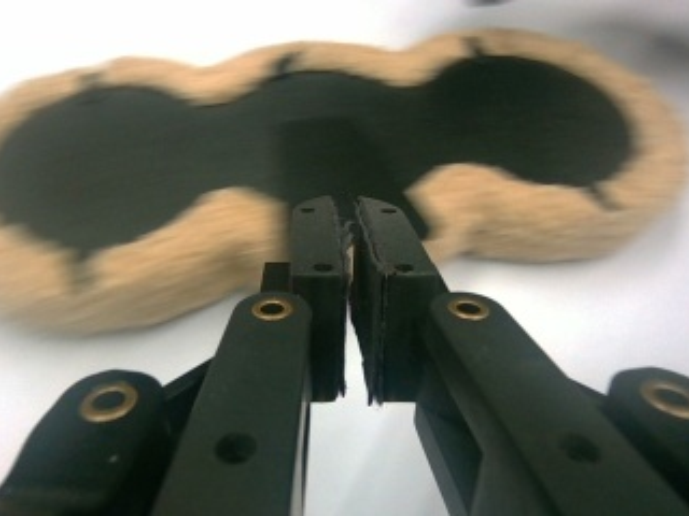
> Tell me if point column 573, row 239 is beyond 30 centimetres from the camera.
No
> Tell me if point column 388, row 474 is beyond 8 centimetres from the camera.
Yes
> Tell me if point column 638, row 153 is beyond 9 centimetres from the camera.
Yes
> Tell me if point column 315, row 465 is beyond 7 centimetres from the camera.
Yes
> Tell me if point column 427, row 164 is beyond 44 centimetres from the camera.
No
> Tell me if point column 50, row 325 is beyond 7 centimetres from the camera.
Yes
